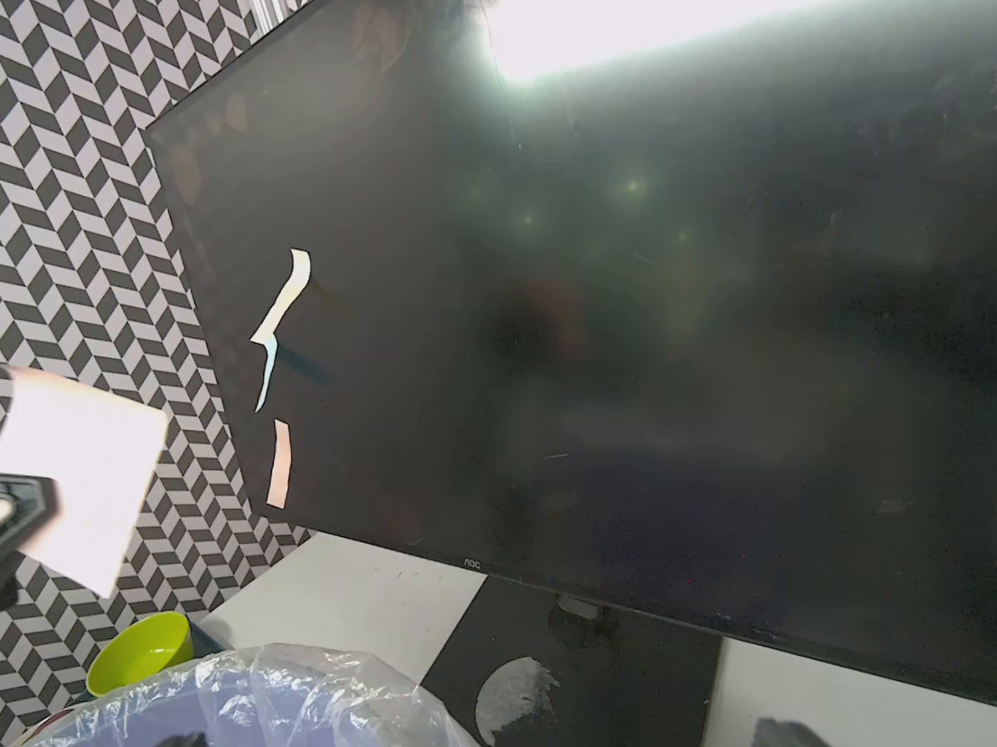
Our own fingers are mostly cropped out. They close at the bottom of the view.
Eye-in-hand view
(1) How far the fingers are from the short pinkish strip? In cm, please.
Solution: 44.0 cm
